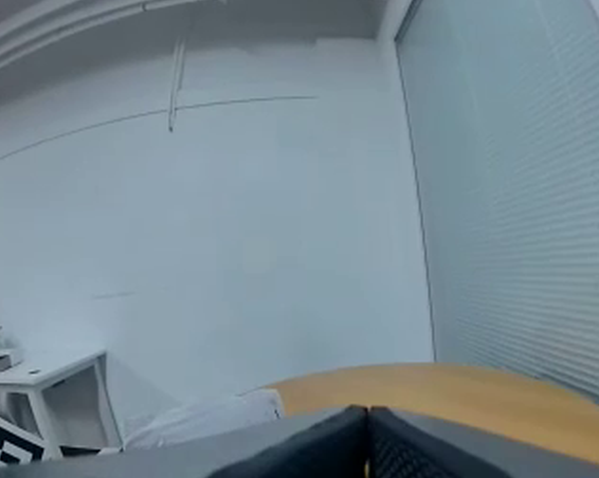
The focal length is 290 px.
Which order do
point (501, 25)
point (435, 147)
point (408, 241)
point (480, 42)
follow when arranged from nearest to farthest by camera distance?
point (501, 25), point (480, 42), point (435, 147), point (408, 241)

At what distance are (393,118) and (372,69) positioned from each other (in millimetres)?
473

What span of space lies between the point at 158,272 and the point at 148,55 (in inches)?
61.09

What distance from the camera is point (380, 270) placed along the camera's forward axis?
1.632 m

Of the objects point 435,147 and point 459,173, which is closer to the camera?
point 459,173

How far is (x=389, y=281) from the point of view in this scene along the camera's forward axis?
5.307 ft

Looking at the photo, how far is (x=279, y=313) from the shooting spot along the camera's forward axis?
5.319 feet

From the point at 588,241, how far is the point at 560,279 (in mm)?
134

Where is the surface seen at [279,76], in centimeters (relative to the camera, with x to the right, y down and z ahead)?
(-16.8, -109.3, 186.0)

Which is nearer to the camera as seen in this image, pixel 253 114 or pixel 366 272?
pixel 366 272

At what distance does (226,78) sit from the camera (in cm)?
186.4

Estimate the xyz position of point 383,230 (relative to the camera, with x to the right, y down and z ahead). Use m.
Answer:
(0.502, -0.057, 1.666)

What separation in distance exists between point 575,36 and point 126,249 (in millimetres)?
2192

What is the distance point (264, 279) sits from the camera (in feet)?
5.421

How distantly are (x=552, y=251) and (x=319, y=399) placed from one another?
74.6 centimetres

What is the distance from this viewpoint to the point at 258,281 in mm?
1653

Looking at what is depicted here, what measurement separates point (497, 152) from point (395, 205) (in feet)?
3.008

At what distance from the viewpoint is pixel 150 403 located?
158.3cm

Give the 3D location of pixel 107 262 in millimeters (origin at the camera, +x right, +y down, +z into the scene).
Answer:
(-1203, 123, 1697)

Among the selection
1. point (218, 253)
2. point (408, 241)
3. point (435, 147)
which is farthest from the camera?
point (218, 253)

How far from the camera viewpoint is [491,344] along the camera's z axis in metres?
0.813

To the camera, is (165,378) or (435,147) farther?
(165,378)

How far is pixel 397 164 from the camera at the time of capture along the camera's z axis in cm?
168.0
